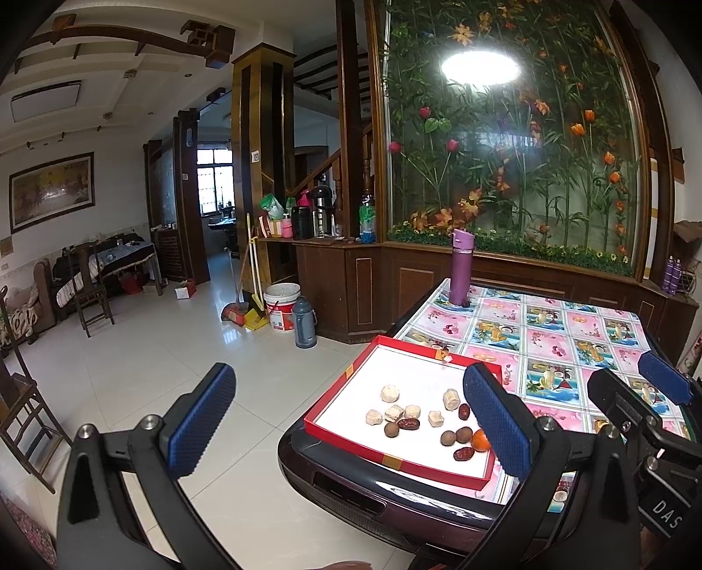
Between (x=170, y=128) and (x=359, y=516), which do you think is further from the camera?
(x=170, y=128)

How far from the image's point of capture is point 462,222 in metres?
1.485

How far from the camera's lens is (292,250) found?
234.0cm

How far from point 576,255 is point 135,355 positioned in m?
3.234

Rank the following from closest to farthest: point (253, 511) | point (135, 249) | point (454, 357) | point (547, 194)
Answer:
1. point (454, 357)
2. point (253, 511)
3. point (547, 194)
4. point (135, 249)

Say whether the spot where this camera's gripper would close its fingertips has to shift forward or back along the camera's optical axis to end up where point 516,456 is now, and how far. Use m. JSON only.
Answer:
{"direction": "back", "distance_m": 0.071}

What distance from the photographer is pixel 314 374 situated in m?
1.619

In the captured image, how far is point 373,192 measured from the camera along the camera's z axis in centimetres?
171.8

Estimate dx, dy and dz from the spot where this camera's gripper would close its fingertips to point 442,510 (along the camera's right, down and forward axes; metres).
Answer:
(0.111, 0.224, 0.090)

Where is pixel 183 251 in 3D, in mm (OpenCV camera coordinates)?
(-2249, -522, 3181)

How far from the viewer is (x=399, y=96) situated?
55.07 inches

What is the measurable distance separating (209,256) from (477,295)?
176.24 inches

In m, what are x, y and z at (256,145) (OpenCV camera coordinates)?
(-0.755, -1.177, 1.902)

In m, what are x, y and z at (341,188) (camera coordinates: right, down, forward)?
(-0.044, -0.688, 1.762)

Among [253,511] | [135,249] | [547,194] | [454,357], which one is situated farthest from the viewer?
[135,249]

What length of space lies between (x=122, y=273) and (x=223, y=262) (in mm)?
1760

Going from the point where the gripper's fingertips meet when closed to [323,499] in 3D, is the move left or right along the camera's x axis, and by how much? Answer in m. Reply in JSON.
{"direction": "left", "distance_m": 0.034}

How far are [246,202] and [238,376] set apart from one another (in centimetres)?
143.4

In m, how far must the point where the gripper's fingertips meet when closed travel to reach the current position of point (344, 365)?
1.637

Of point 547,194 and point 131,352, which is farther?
point 131,352

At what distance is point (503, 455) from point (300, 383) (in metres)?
1.596

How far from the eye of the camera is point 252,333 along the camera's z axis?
2.110 m

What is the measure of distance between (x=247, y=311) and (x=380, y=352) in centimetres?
203.4

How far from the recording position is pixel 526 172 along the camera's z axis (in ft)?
3.932

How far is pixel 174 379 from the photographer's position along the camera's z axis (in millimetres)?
1481

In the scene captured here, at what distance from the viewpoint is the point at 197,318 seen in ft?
7.744
